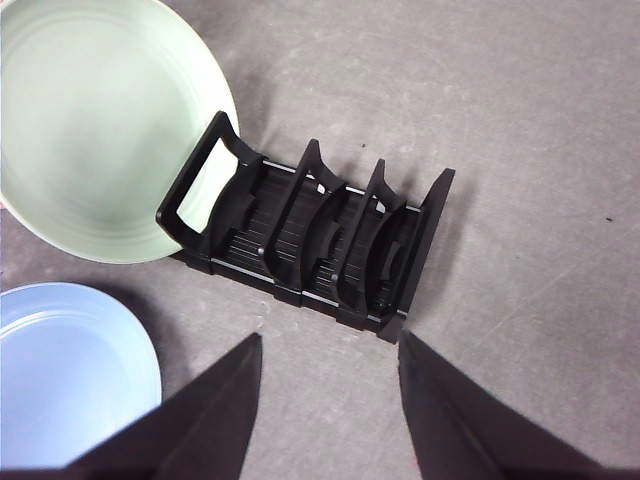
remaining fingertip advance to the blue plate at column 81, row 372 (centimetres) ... 18.4
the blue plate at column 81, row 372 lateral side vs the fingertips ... left
